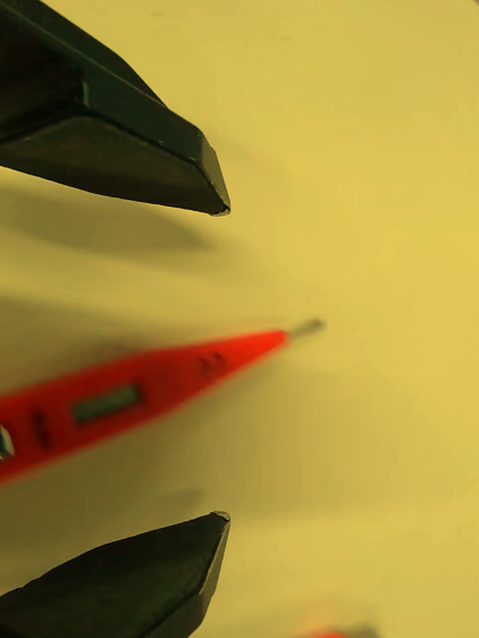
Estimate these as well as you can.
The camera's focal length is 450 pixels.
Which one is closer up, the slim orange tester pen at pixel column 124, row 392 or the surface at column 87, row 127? The surface at column 87, row 127.
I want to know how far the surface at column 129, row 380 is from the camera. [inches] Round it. 4 inches.
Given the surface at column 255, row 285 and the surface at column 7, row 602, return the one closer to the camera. The surface at column 7, row 602.
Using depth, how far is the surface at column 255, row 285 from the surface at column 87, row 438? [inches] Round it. 3 inches.
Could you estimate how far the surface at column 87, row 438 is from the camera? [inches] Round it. 4 inches.
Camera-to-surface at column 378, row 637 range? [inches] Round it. 6 inches.
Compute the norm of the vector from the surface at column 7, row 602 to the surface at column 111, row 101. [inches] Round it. 3 inches.
